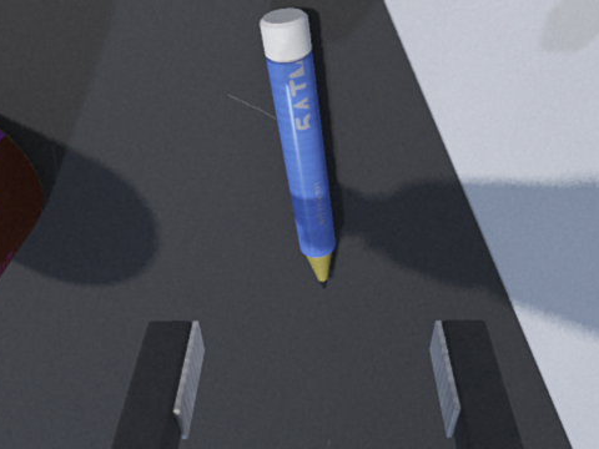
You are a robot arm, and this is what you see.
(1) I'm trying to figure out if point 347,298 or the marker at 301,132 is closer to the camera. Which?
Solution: marker at 301,132
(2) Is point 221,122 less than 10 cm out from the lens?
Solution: no
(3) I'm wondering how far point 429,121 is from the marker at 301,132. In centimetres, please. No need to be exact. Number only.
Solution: 4
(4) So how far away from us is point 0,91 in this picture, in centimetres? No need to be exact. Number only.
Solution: 19
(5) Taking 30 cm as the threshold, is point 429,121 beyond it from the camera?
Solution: no
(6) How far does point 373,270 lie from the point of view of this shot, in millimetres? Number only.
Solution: 225
